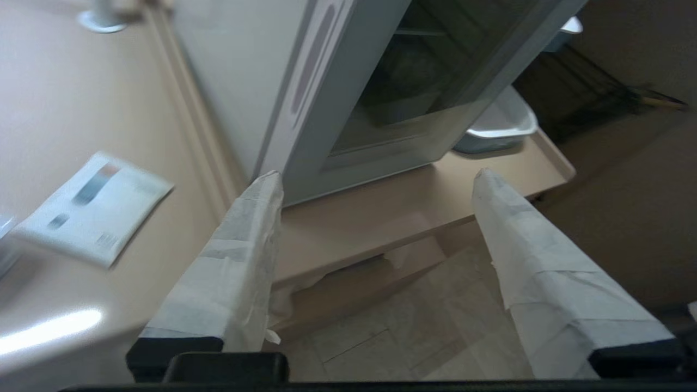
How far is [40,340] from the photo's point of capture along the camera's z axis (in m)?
0.331

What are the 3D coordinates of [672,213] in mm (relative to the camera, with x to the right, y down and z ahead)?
(1401, 52, 1520)

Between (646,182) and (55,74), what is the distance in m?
2.057

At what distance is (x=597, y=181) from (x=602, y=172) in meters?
0.051

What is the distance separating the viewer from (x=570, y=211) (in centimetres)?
182.7

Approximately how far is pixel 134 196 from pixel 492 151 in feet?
2.391

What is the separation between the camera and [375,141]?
19.86 inches

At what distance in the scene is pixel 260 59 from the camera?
401 mm

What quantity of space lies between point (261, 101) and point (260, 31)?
7.8 cm

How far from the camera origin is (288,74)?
364 mm

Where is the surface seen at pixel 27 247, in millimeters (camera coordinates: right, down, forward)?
(-334, 49, 367)

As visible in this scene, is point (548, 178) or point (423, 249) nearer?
point (548, 178)

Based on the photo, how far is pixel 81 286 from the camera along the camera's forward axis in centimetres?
36.7

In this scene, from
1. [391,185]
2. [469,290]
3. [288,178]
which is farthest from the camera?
[469,290]

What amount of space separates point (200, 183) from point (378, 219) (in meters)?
0.274

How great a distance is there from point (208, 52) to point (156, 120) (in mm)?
126

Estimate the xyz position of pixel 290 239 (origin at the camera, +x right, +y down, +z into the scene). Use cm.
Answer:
(-8.1, 5.3, 49.5)

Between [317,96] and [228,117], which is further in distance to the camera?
[228,117]

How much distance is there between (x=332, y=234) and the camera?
0.528 m

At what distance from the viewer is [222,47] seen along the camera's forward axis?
1.566 ft

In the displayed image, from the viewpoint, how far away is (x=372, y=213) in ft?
1.905

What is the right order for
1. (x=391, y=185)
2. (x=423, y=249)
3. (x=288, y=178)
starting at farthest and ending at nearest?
(x=423, y=249) → (x=391, y=185) → (x=288, y=178)

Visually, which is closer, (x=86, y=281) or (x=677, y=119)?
(x=86, y=281)
